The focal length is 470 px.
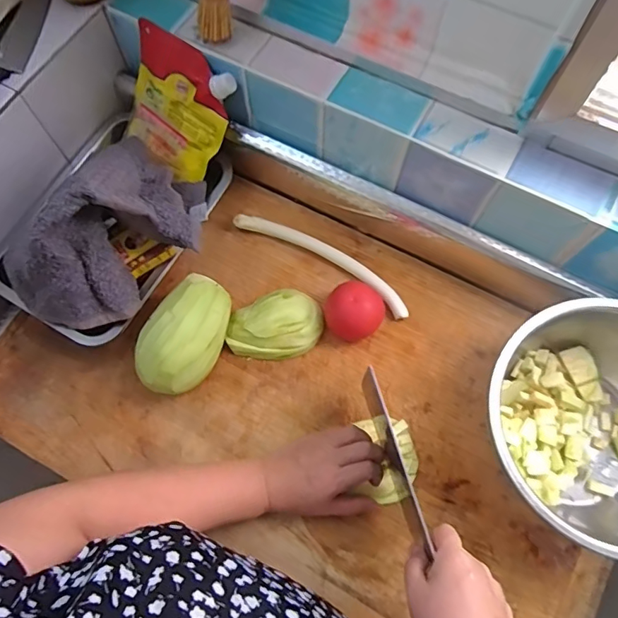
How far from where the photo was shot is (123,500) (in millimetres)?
398

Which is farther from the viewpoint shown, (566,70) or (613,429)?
(613,429)

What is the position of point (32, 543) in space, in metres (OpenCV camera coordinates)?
(-0.190, 0.161, 0.315)

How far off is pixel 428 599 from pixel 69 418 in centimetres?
43.3

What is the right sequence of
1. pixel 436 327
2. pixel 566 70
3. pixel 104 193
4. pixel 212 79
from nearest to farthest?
pixel 566 70 < pixel 104 193 < pixel 212 79 < pixel 436 327

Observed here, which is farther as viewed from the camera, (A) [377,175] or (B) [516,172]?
(A) [377,175]

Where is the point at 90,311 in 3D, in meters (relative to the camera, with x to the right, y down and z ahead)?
(-0.243, 0.003, 0.519)

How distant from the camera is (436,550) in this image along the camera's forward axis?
392 millimetres

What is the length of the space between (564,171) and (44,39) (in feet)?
1.908

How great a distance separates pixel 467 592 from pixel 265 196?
1.649 ft

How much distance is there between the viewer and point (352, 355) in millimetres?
573

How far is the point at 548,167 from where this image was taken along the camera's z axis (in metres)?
0.481

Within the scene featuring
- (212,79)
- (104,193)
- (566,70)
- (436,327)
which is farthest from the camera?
(436,327)

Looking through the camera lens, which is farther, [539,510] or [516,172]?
[516,172]

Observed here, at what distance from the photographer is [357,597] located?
19.39 inches

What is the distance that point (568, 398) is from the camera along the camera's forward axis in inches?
21.03

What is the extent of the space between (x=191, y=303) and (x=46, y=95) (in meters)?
0.298

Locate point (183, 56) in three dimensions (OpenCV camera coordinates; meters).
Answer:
(-0.144, -0.288, 0.547)

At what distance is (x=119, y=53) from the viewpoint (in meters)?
0.609

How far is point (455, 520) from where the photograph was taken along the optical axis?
515mm

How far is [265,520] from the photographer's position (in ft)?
1.697

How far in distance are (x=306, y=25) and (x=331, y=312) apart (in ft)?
1.027

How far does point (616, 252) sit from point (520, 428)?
203 mm
